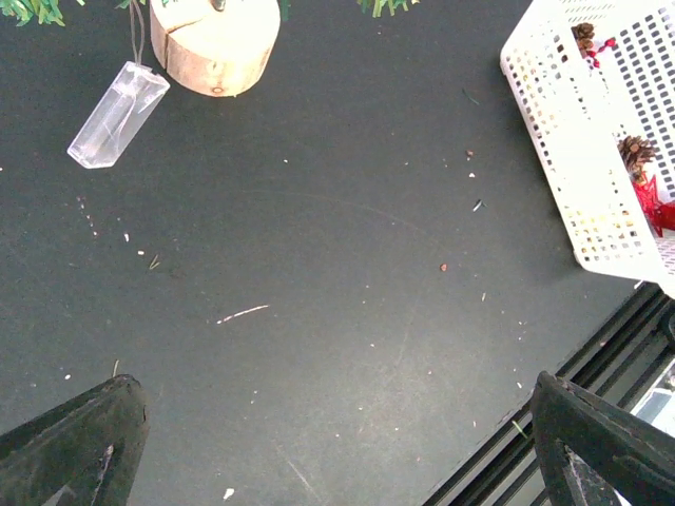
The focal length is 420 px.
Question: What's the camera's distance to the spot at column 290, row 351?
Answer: About 333 millimetres from the camera.

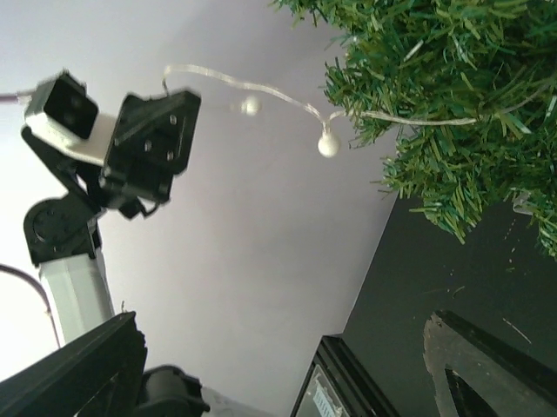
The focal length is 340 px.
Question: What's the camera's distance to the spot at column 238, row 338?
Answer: About 759 millimetres from the camera.

